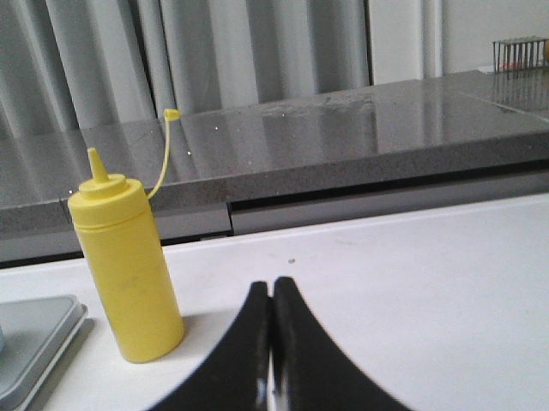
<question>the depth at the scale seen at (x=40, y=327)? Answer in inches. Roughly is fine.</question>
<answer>I'd estimate 16 inches.</answer>
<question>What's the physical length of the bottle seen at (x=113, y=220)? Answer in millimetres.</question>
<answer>It comes to about 197 millimetres.</answer>
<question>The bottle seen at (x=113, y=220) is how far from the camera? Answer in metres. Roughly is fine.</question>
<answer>The camera is 0.34 metres from the bottle seen at (x=113, y=220).</answer>
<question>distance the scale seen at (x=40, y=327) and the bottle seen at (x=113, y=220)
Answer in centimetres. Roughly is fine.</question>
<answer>About 17 centimetres, straight-line.</answer>
